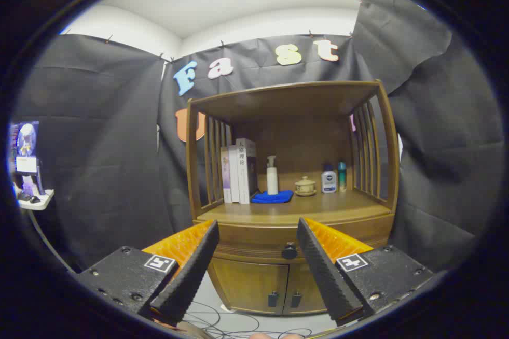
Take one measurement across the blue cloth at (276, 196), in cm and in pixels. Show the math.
True size ≈ 15.1 cm
Edge pixels: (251, 198), (292, 195)
Size in the image = sqrt((292 - 251)^2 + (198 - 195)^2) = 41 px
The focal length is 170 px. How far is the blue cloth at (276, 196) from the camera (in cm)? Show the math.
Distance from the camera = focal length * true size / size in the image = 170 * 15.1 / 41 = 62.6 cm
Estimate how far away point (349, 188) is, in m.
0.650
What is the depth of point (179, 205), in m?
1.103
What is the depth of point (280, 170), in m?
0.734
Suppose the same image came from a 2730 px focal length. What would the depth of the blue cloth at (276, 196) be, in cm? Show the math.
Distance from the camera = focal length * true size / size in the image = 2730 * 15.1 / 41 = 1005.4 cm
